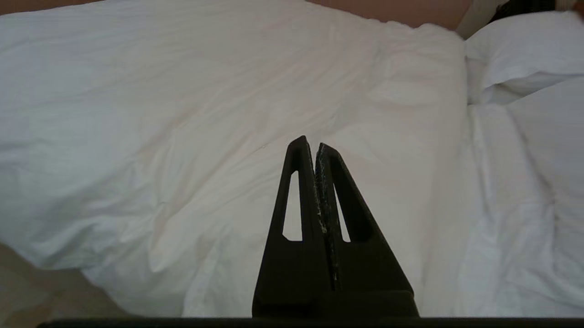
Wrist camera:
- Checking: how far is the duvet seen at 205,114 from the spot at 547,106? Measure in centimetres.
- 72.8 cm
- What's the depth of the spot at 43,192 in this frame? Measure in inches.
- 20.7 in
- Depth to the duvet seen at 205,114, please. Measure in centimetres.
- 64.4 cm
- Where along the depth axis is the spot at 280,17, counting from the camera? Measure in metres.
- 1.116 m
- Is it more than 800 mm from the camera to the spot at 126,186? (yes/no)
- No
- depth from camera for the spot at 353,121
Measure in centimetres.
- 64.2 cm
